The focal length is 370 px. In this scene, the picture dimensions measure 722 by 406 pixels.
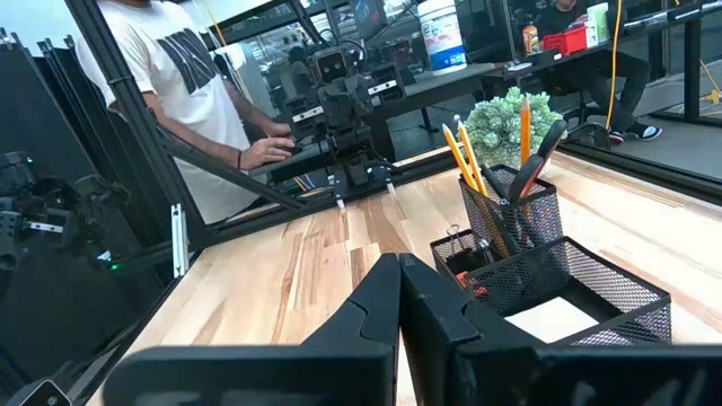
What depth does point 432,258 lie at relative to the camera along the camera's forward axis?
1.481 ft

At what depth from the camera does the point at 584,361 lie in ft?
0.114

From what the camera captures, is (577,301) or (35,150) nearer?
(577,301)

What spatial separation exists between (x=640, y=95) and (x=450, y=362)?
3.614 metres

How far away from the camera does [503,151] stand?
0.532 m

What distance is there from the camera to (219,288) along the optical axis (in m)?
0.547

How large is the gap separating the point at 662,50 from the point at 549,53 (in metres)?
1.407

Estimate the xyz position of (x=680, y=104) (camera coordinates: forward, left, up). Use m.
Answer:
(3.095, -2.674, 0.851)

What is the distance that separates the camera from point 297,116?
22.08 inches

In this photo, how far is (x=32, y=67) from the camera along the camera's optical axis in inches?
79.08

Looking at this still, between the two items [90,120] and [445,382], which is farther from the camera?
[90,120]

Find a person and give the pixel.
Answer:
(185, 102)

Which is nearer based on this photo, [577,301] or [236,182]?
[577,301]

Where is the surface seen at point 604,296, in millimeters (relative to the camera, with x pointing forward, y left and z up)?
(306, -199, -78)

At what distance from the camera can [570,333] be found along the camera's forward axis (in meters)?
0.282

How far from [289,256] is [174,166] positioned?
13.08 inches

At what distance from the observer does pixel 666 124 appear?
2.769m

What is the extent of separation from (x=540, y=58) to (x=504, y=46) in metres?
1.153
